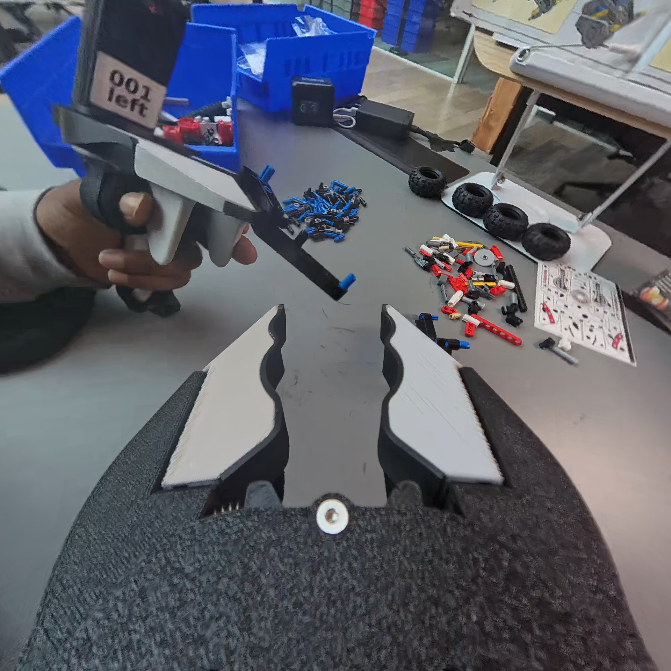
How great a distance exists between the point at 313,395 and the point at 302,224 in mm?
228

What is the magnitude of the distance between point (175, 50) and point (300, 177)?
0.246 m

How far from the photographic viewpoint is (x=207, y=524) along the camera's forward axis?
50 millimetres

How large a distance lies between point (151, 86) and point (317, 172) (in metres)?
0.273

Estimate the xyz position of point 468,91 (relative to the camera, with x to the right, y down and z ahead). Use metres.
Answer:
(1.444, -2.644, 3.050)

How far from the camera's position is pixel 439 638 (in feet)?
0.127

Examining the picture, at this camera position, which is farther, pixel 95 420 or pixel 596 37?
pixel 596 37

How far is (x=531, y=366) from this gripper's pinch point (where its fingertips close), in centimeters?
23.4

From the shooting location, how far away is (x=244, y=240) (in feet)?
0.595

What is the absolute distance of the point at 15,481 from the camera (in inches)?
6.98

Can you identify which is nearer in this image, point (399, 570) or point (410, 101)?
point (399, 570)

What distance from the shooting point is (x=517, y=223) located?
1.201 feet

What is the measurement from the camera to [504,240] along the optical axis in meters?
0.385

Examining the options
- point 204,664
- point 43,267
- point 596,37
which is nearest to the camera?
point 204,664

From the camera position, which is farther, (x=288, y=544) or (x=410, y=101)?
(x=410, y=101)

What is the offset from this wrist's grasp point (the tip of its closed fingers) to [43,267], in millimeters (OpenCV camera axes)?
(-203, -33, 44)

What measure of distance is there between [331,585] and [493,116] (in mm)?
2832

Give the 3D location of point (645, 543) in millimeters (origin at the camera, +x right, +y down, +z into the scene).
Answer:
(223, 150, 203)

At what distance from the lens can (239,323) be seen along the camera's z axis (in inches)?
10.39

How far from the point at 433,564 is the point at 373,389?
0.199 m

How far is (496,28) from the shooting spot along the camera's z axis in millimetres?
306

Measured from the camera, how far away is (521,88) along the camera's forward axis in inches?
73.95

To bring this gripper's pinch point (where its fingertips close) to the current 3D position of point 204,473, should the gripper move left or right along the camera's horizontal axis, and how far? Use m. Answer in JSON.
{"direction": "left", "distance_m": 0.029}

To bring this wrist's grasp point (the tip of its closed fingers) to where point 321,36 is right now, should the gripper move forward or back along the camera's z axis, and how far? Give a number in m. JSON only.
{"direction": "forward", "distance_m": 0.338}

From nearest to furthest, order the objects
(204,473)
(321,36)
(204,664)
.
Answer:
1. (204,664)
2. (204,473)
3. (321,36)

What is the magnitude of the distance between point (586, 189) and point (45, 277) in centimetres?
265.5

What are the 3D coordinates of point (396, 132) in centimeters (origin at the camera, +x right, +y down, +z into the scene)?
(11.4, -37.9, 52.5)
